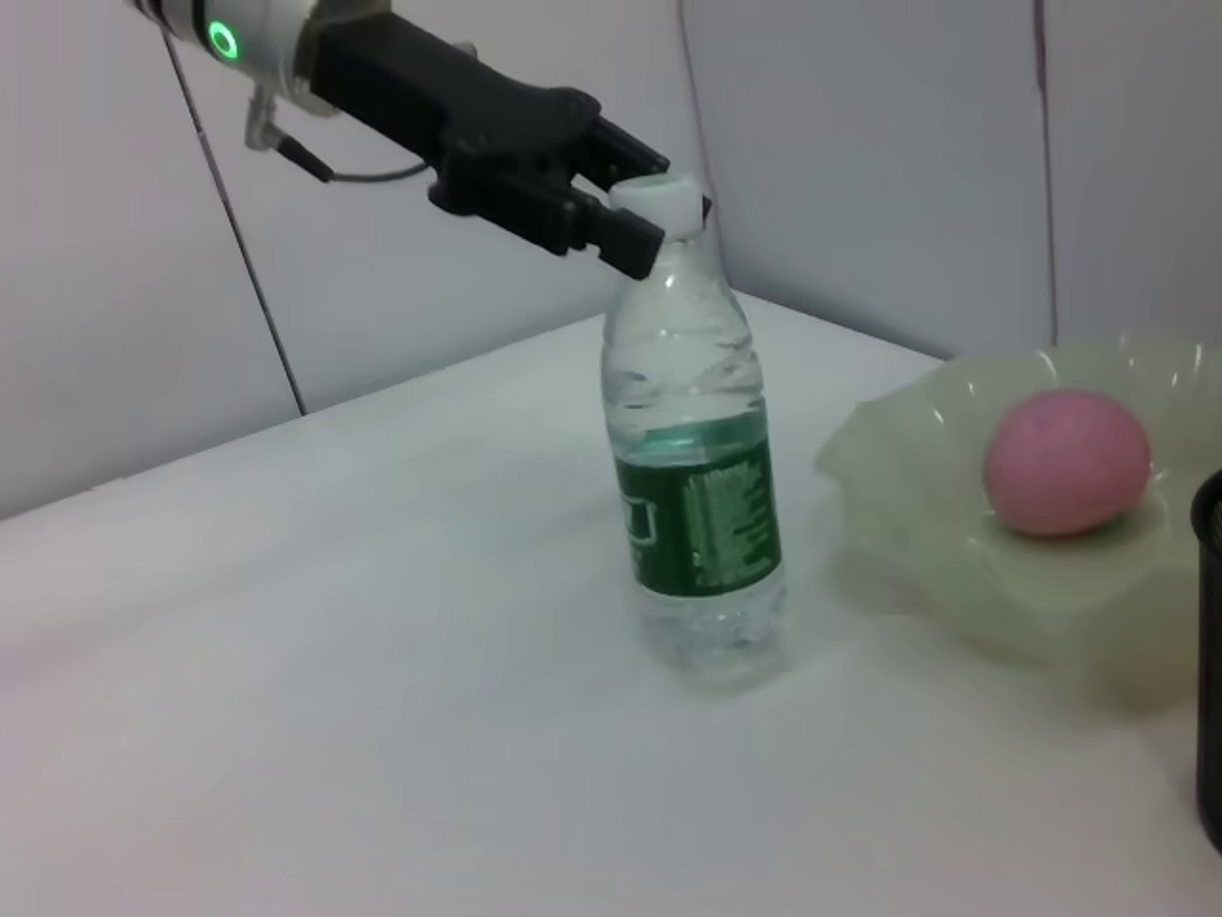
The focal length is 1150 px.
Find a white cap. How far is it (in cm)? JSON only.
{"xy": [669, 201], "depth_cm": 40.7}
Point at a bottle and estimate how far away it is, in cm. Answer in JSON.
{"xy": [680, 363], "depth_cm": 41.5}
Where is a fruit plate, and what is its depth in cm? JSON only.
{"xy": [1100, 602], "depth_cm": 37.2}
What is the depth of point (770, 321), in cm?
83.5
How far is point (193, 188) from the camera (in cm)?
78.1
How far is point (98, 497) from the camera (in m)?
0.789
